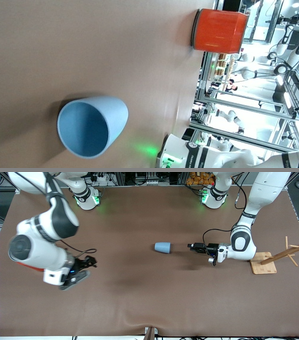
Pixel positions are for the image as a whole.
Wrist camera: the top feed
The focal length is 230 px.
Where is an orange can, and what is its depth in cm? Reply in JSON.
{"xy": [219, 31], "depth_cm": 95.1}
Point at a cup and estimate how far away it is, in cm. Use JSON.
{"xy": [92, 126], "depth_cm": 36.8}
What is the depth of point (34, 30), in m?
0.241
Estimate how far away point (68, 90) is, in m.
0.317
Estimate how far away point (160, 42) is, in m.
0.633
